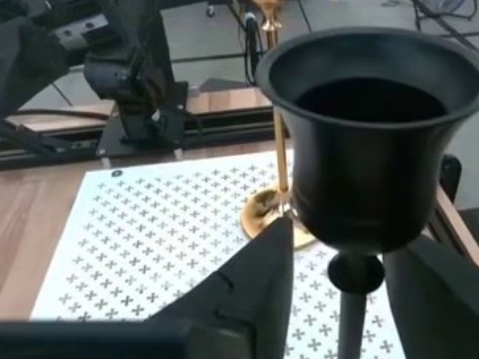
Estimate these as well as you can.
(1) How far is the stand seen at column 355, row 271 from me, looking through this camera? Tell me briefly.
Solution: In this image, the depth of the stand seen at column 355, row 271 is roughly 0.09m.
